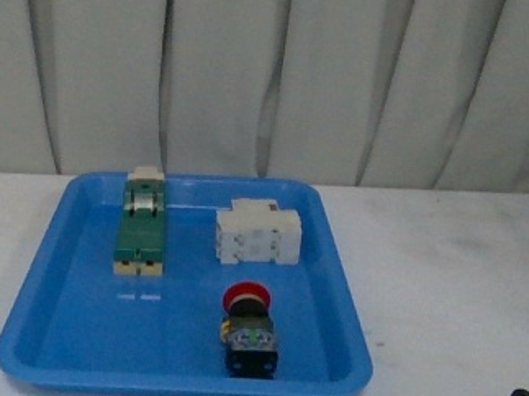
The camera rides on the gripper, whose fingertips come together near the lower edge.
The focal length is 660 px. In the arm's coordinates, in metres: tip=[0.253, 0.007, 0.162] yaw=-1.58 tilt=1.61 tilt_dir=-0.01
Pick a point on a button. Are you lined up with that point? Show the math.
Button: at (249, 329)
Where the gripper would land, going straight down: below the image
Gap right in the image ≈ 0.055 m
Gap up in the image ≈ 0.312 m
Image right, in the arm's axes = (cos(yaw), sin(yaw)) = (cos(-1.58), sin(-1.58)) = (-0.009, -1.000)
Image up, in the arm's axes = (-sin(yaw), cos(yaw)) = (1.000, -0.009)
Move = gap right × image right + gap up × image up = 0.055 × (-0.009, -1.000) + 0.312 × (1.000, -0.009) = (0.312, -0.058) m
Target = tip + move = (0.253, 0.007) + (0.312, -0.058) = (0.565, -0.051) m
Length of the move = √(0.312² + (-0.058)²) = 0.317 m
Lined up (within 0.02 m)? 0.317 ≥ 0.02, so no
